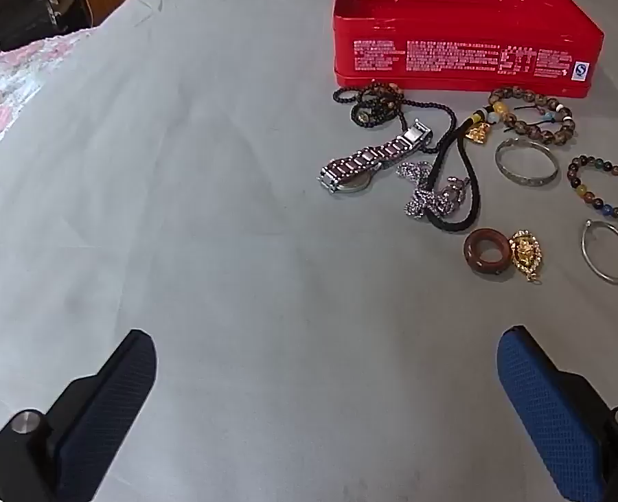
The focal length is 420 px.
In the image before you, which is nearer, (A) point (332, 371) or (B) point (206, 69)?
(A) point (332, 371)

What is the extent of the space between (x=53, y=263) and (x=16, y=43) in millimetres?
2374

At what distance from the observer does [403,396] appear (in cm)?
18.8

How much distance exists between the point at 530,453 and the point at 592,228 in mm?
154

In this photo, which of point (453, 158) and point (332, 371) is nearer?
point (332, 371)

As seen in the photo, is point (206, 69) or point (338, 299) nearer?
point (338, 299)

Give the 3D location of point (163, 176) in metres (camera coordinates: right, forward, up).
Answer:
(-0.109, 0.297, 0.054)

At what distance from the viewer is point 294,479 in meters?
0.170

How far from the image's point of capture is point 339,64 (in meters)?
0.331

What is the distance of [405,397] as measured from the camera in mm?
188

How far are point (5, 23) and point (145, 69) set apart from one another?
87.83 inches

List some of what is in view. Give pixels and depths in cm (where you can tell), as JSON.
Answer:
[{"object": "multicolour bead bracelet", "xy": [606, 187]}, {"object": "thin silver bangle", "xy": [610, 253]}, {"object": "metal watch", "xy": [369, 162], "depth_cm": 27.7}]

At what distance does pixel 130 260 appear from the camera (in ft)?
0.829

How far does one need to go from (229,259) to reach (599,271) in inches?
8.83

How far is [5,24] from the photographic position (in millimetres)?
1651

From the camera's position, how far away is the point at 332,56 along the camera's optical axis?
0.382 metres

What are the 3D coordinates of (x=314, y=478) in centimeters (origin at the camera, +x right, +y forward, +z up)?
(0.1, 17.0, -10.2)

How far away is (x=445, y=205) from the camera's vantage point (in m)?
0.253
